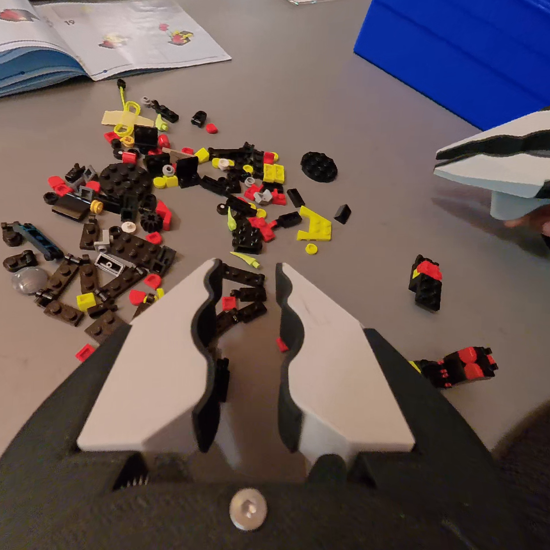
How far back from the lens is the open instruction booklet at [0, 41]?
a) 12.7 cm b) 47.3 cm c) 19.7 cm d) 30.5 cm
c
Now determine: the spot at [437, 320] or the blue bin at [480, 34], which is farther from the camera?
a) the blue bin at [480, 34] b) the spot at [437, 320]
a
How far away from the viewer does the spot at [490, 261] sit?
a) 27.8 cm b) 13.0 cm
a
Can you estimate how far the blue bin at [480, 34] is from the open instruction booklet at [0, 41]?
a) 20.9 cm b) 40.6 cm
b
Judging from the image, how far is the spot at [233, 403] from the spot at [490, 261]?
a) 24.7 cm b) 241.0 cm c) 112.8 cm d) 52.8 cm
a
Let me know the depth of the spot at [362, 481].
a) 6.3 cm b) 3.2 cm
a
Based on this photo, what's the distance between the spot at [31, 404] and the spot at [437, 320]?
a) 40.3 cm b) 14.7 cm c) 24.3 cm d) 66.8 cm
c
The spot at [346, 209] closer than the spot at [233, 403]?
a) Yes b) No
b
